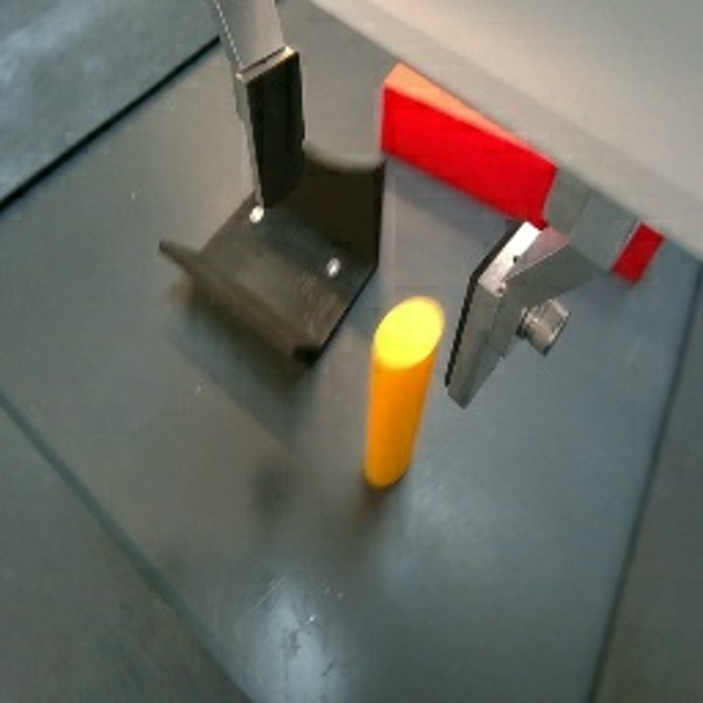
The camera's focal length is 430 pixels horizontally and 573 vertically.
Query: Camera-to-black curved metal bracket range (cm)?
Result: About 32.7 cm.
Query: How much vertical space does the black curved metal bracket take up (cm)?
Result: About 6.1 cm.
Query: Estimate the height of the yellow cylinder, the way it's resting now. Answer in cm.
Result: About 10.1 cm.
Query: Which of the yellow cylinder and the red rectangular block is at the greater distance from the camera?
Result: The red rectangular block.
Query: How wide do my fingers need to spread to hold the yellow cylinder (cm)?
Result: About 2.7 cm.
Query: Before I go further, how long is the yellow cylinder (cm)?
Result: About 9.9 cm.
